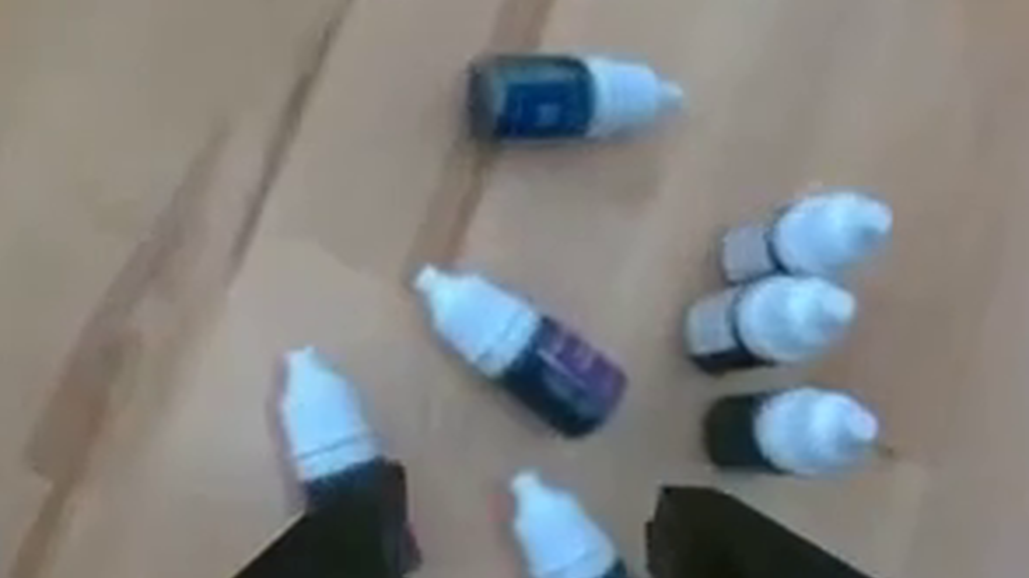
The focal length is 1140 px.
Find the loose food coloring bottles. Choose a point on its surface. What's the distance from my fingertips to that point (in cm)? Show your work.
Where the fingertips would meet: pixel (545, 520), depth ~ 11.0 cm
Loose food coloring bottles: pixel (530, 348), depth ~ 23.4 cm
Forward = object depth - fingertip depth = 23.4 - 11.0 = 12.4 cm
Right of the fingertips ~ 0.8 cm
Down from the fingertips ~ -1.4 cm
Total distance = sqrt(forward**2 + right**2 + down**2) = sqrt(12.4**2 + 0.8**2 + (-1.4)**2) = 12.5 cm
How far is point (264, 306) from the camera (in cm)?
23.6
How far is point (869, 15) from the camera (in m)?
0.291
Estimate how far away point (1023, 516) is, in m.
0.286
